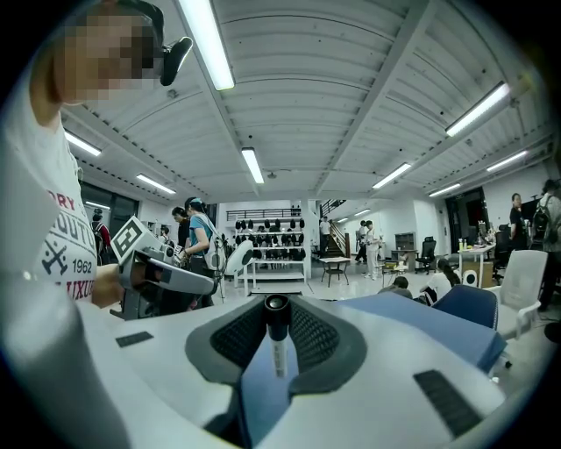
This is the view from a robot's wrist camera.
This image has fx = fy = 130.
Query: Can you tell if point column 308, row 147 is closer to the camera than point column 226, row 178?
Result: yes
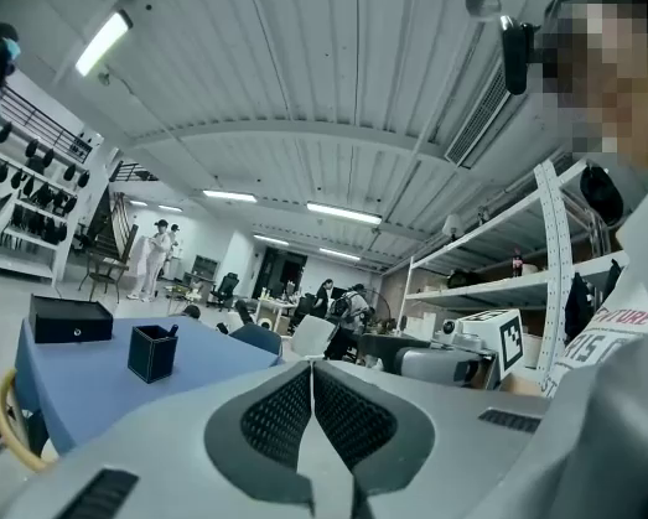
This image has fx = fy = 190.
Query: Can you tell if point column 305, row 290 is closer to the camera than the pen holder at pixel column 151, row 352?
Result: no
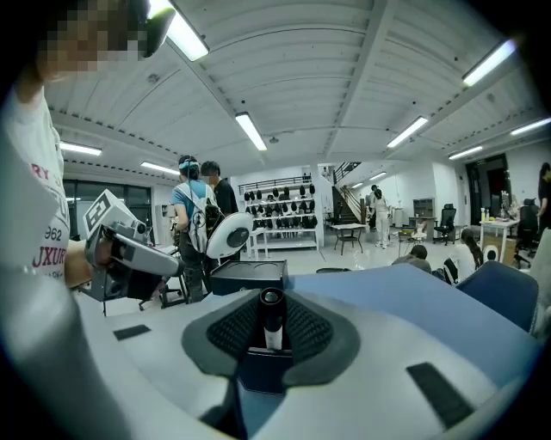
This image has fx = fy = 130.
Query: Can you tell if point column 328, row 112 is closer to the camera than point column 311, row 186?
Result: yes
